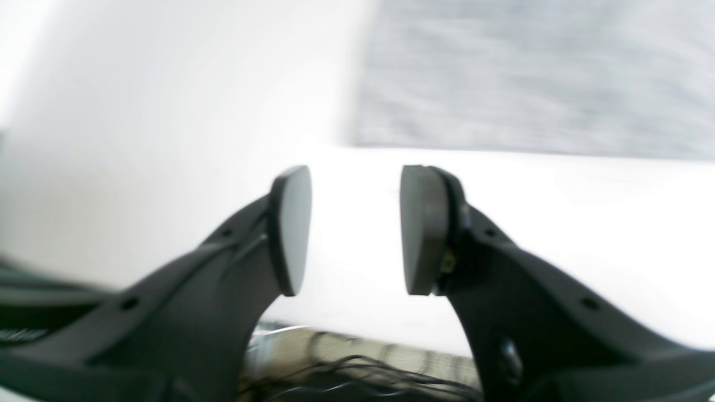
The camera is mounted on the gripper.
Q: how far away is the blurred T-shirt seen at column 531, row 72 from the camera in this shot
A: 206 mm
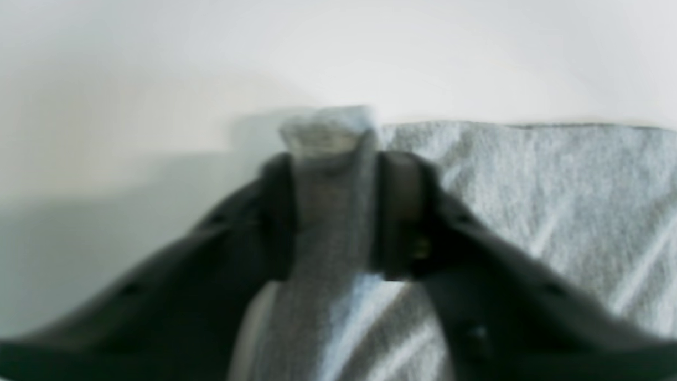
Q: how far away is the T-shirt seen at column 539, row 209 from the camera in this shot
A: 137 mm
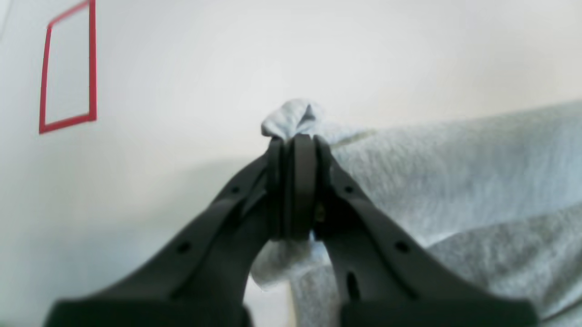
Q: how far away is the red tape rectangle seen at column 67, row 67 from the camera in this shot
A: 322 mm
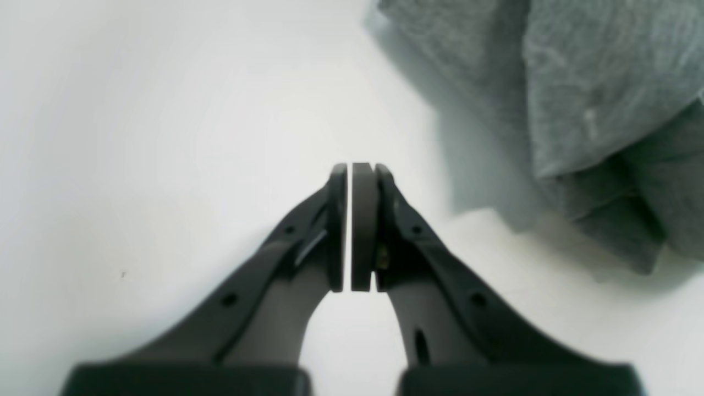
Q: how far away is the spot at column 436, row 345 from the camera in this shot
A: 70 mm
